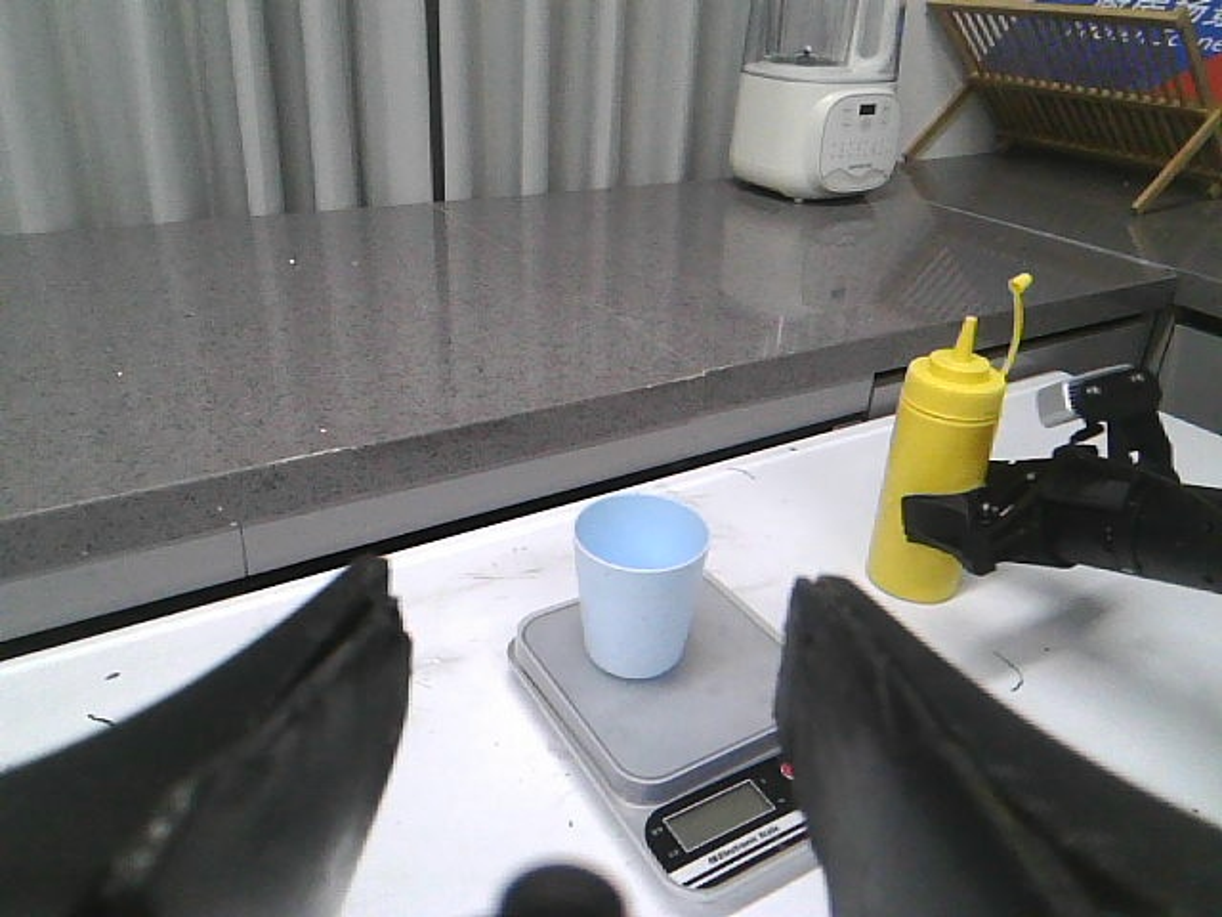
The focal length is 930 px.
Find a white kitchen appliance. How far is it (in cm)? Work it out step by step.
Pixel: (816, 119)
Opposite edges: (739, 96), (896, 101)
Span in pixels = sqrt((896 - 739)^2 + (101 - 96)^2) = 157 px
Actual span ≈ 21.7 cm
Distance from the camera = focal length * actual span / span in pixels = 930 * 21.7 / 157 = 128.5 cm
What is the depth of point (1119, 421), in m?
0.53
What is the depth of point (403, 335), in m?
0.83
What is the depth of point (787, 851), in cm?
45.3
